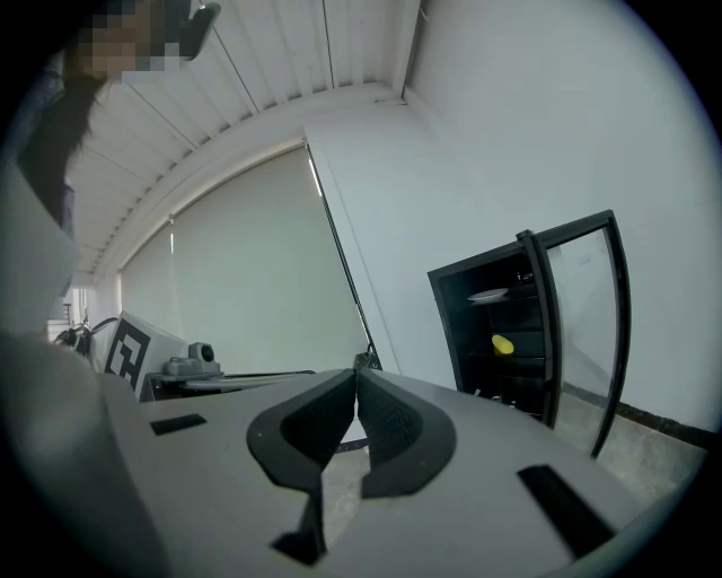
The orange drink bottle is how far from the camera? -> I can't answer that: there isn't an orange drink bottle in the photo.
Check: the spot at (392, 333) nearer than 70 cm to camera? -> no
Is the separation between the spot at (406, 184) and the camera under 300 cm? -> yes
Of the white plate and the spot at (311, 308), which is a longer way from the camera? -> the spot at (311, 308)
